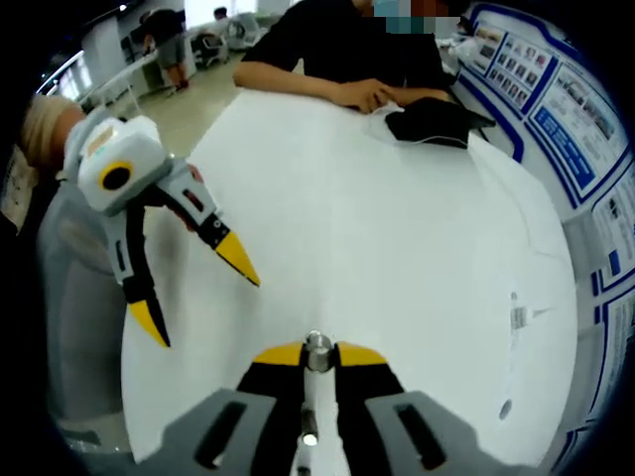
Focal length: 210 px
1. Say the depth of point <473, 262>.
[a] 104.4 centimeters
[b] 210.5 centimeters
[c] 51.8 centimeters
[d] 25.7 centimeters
[d]
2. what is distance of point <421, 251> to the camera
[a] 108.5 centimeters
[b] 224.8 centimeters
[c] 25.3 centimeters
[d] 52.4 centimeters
[c]
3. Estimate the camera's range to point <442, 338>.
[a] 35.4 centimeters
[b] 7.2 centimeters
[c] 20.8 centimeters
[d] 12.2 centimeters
[c]
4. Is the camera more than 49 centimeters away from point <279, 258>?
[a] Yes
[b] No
[b]
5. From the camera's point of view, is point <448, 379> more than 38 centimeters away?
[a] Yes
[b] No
[b]
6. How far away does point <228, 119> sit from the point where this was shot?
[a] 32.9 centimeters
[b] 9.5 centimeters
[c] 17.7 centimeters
[a]
